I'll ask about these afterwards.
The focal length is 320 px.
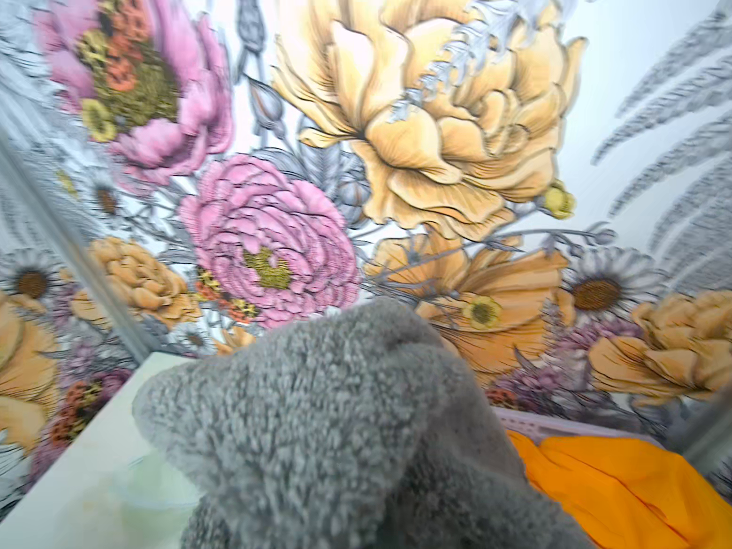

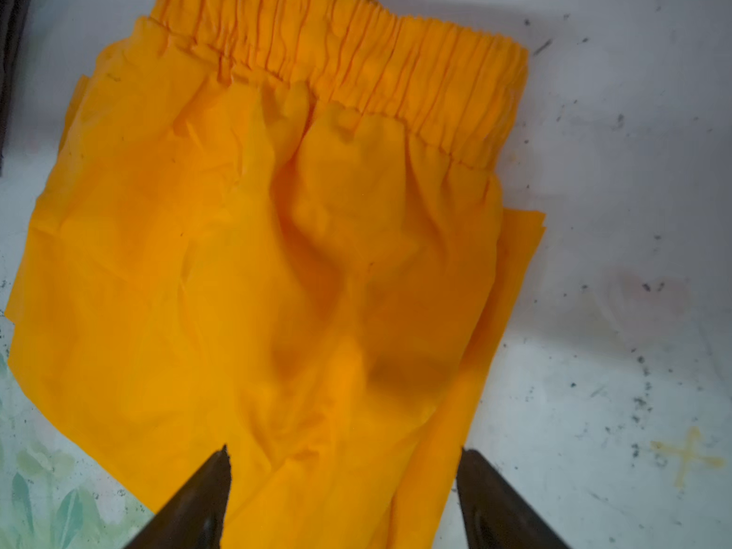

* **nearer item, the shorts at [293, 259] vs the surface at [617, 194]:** The shorts at [293, 259].
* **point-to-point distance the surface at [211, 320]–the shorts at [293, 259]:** 46 mm.
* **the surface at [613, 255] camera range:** 156 mm.
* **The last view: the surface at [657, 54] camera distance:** 155 mm.
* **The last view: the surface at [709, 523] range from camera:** 147 mm.
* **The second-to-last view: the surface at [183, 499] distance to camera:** 546 mm.
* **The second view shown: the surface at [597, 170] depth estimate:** 158 mm.
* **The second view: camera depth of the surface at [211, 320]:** 133 mm.
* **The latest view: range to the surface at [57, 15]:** 231 mm.
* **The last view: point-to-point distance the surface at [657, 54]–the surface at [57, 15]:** 382 mm.
